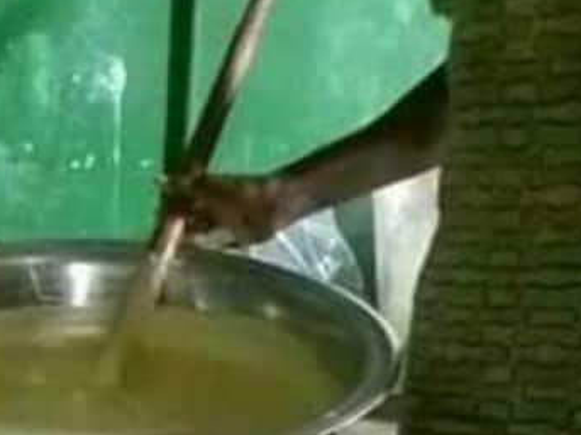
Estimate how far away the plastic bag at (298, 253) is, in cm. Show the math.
Endpoints: (247, 250), (365, 294)
Real size ≈ 14.9 cm
Size in pixels = √((365 − 247)² + (294 − 250)²) = 126 px
Focal length ≈ 2130 px
Depth = focal length × real size / size in pixels = 2130 × 14.9 / 126 = 251.9 cm
